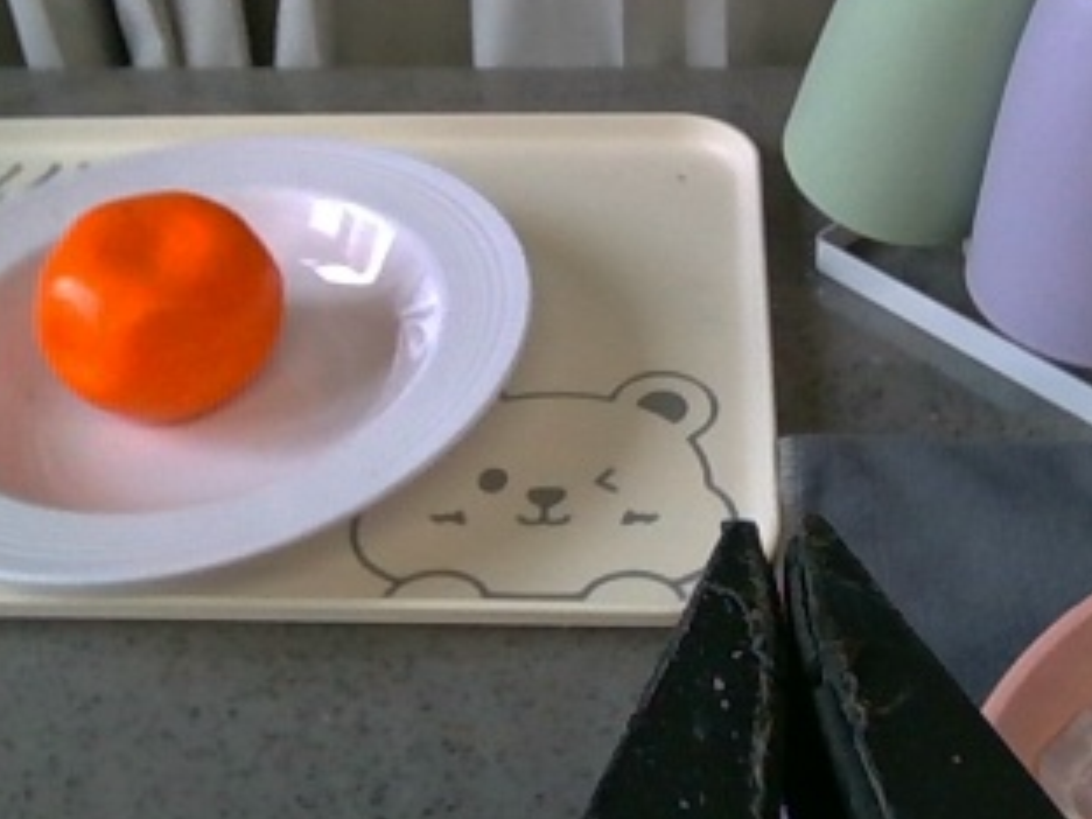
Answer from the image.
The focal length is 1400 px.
Considering only the image's vertical axis, to reach the orange at x=155, y=292, which way does the grey cloth at x=988, y=537 need to move? Answer: up
To get to the grey cloth at x=988, y=537 in this view, which way must the orange at x=155, y=292 slide, left or right? Answer: right
Looking at this image, is the orange at x=155, y=292 too wide for a gripper whose fingers open to 0.05 m? Answer: yes
